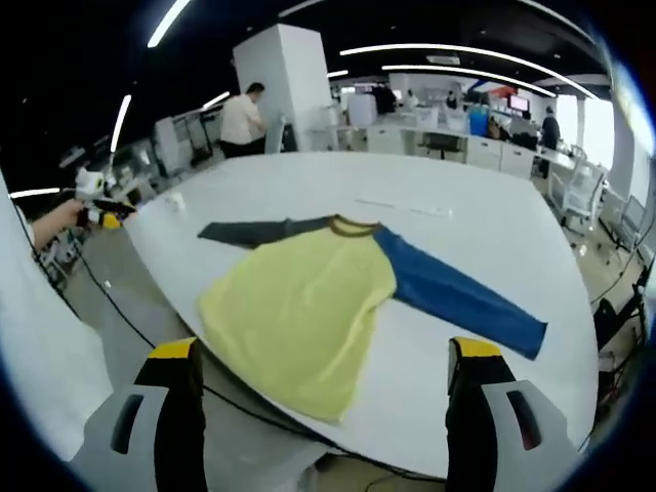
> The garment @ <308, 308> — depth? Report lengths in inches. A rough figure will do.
Roughly 14 in.
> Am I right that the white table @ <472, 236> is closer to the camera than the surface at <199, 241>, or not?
yes
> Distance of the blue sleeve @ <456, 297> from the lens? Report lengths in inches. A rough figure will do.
Somewhere near 13 in.
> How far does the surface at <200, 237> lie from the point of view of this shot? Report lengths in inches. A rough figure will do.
It's 25 in away.
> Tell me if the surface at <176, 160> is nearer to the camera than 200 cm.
no
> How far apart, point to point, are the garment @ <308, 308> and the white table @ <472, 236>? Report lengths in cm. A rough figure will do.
I get 43 cm.
